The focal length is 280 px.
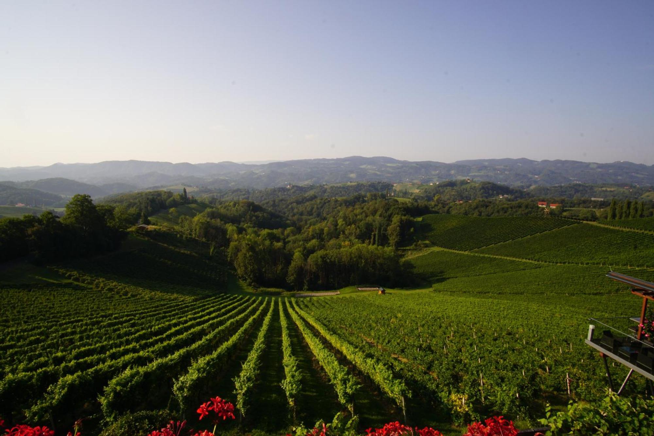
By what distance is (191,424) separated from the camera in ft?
36.7

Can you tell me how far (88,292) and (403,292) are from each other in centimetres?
5475

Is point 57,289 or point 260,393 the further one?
point 57,289

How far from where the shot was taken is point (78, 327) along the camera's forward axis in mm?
23281

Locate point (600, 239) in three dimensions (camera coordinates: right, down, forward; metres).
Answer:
(64.41, 5.09, 66.12)

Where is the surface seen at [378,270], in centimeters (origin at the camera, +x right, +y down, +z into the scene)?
(1402, 1406, 7588)

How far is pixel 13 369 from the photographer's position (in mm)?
14062

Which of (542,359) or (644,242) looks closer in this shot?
(542,359)

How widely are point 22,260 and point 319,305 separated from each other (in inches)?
1967

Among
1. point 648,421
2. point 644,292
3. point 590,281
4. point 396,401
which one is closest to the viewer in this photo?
point 648,421

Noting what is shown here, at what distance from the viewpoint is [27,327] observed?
22.5m

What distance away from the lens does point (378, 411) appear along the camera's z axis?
12.5 m

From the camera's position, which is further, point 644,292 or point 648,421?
point 644,292

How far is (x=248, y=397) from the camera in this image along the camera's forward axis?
11352mm

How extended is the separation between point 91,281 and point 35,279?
692cm

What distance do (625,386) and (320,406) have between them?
579 inches

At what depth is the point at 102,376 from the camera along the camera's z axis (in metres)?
12.6

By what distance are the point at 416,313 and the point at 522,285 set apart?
30.9 metres

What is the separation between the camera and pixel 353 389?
11.7 m

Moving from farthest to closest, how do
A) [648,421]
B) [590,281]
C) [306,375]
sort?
1. [590,281]
2. [306,375]
3. [648,421]

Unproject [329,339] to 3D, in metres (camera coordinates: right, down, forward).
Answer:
(0.23, 9.89, 22.88)

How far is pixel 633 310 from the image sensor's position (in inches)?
1287

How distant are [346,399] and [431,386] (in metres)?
4.38
